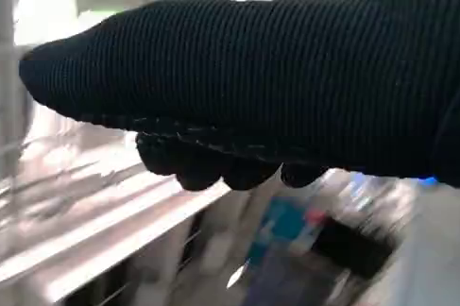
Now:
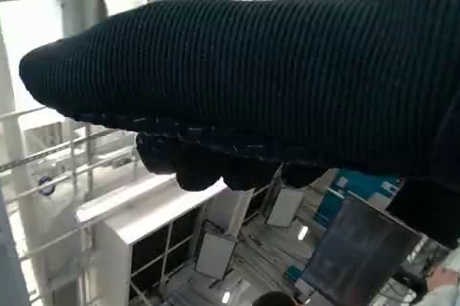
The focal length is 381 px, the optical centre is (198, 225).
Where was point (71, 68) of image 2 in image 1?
on the gripper
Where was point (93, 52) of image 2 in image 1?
on the gripper
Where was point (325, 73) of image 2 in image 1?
on the gripper
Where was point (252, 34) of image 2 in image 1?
on the gripper
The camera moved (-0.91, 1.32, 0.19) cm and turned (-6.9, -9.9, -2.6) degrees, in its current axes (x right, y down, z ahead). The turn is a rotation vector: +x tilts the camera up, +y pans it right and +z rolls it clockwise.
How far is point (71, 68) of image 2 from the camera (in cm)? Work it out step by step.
Match in image 1: it moves with the camera, so can't triangulate
Depth by eye ≈ 8.1 cm
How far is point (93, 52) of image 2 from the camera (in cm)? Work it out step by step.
Match in image 1: it moves with the camera, so can't triangulate
Depth by eye ≈ 7.8 cm
